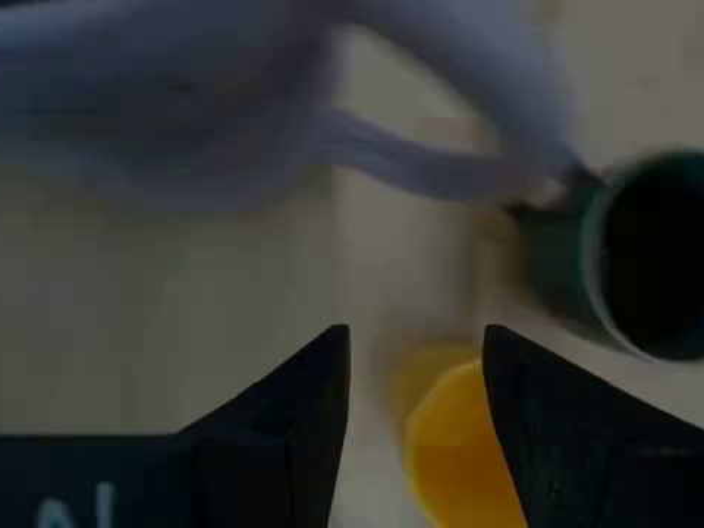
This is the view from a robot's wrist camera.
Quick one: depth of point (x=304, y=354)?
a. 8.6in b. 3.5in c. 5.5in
b

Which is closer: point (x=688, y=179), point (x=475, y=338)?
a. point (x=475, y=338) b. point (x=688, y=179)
b

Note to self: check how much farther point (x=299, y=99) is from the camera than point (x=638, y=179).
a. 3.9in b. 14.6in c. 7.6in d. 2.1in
d

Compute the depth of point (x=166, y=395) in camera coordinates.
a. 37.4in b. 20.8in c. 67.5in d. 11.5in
d

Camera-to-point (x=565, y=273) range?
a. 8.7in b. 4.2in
a

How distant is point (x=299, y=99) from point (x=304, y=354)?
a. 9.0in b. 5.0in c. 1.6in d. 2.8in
a

